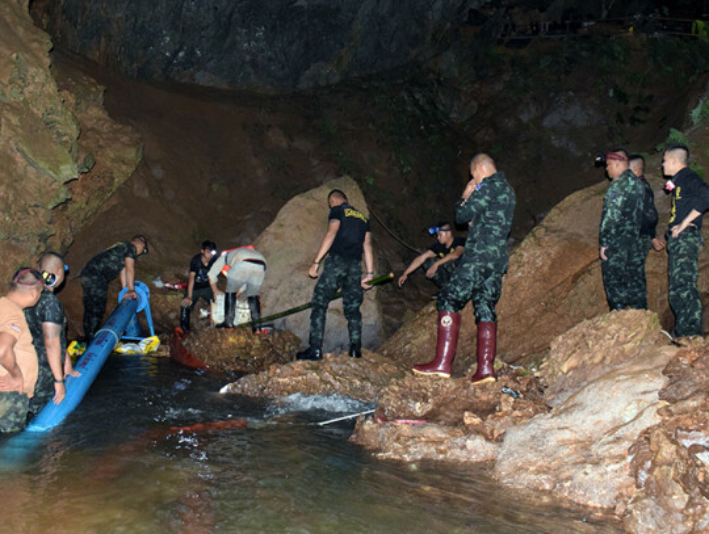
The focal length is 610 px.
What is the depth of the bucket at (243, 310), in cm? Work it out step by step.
Opposite edges: (238, 299), (239, 324)
Real size ≈ 37.0 cm
Size in pixels = √((239 - 238)² + (324 - 299)²) = 25 px
Depth = focal length · real size / size in pixels = 610 · 37.0 / 25 = 902.8 cm
